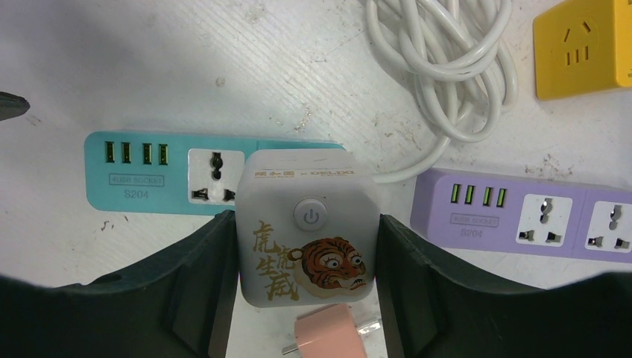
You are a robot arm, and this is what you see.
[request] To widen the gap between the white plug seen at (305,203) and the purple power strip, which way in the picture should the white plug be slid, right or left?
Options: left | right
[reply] left
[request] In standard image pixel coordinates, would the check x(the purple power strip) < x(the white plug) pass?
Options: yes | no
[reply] no
